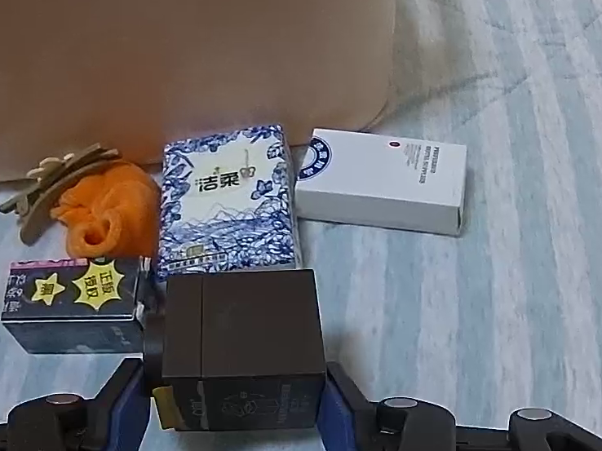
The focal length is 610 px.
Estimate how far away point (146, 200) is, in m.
0.22
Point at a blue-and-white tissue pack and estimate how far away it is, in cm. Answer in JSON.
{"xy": [226, 187], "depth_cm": 21.2}
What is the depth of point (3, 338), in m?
0.22
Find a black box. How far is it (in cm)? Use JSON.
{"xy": [63, 305], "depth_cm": 19.2}
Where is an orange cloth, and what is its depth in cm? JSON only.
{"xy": [112, 210], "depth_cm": 21.0}
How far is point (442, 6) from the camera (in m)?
0.28
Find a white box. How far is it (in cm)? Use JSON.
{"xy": [366, 180], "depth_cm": 20.7}
